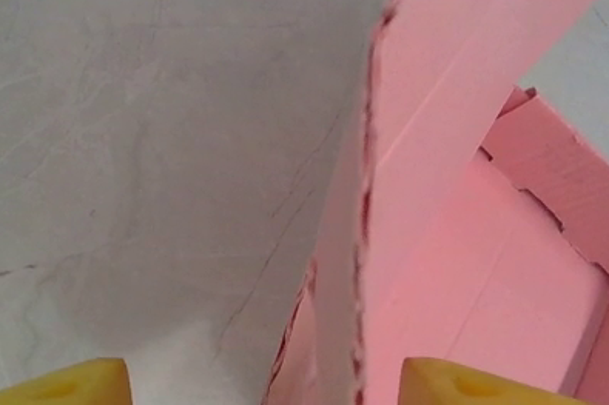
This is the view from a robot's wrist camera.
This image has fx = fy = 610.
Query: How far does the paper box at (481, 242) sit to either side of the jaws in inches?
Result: right by 3.6 inches
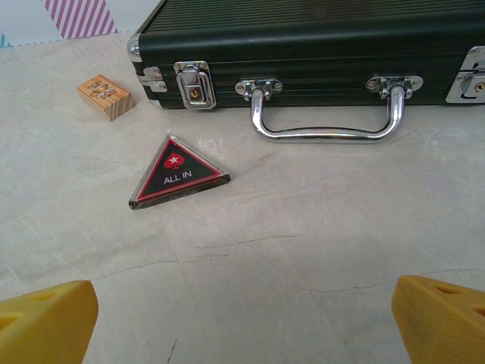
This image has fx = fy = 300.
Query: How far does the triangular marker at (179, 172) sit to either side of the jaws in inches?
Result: left by 1.7 inches
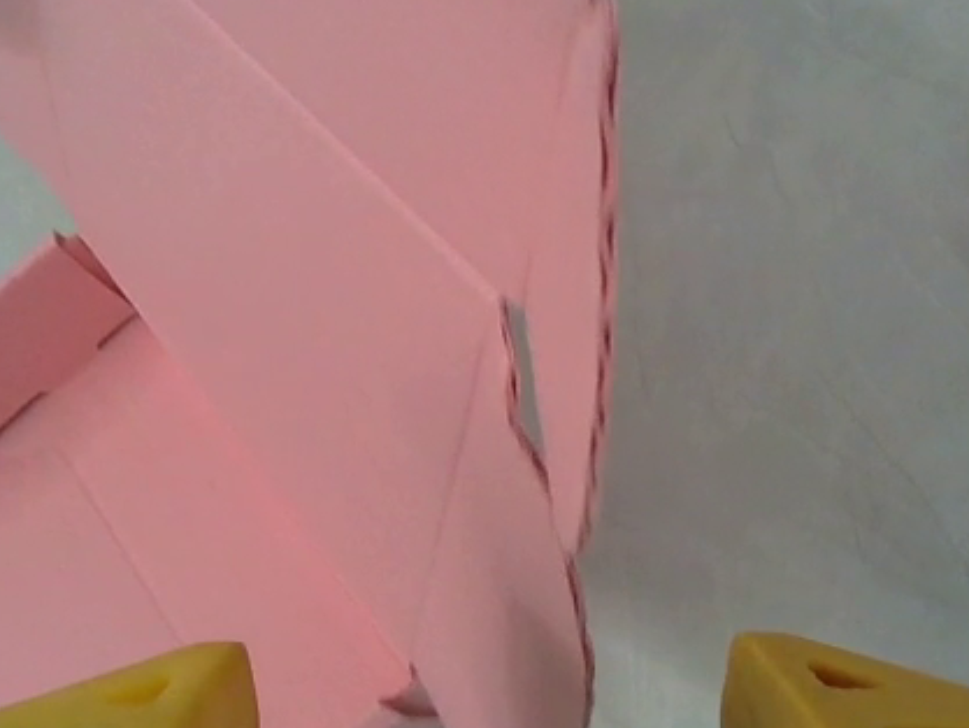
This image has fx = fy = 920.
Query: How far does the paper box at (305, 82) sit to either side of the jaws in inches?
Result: left by 0.9 inches
